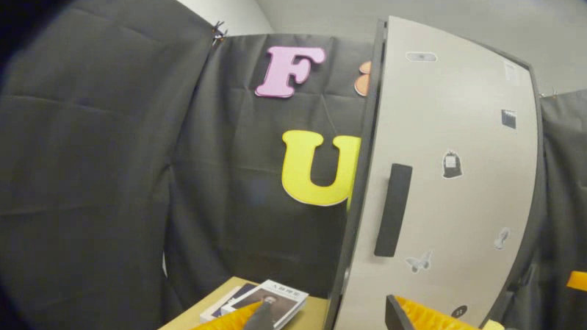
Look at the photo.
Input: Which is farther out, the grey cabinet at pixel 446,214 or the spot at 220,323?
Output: grey cabinet at pixel 446,214
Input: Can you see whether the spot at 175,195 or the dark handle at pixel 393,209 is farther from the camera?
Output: spot at 175,195
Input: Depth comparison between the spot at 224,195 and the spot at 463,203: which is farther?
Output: spot at 224,195
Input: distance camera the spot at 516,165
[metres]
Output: 0.327
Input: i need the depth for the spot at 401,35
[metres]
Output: 0.399
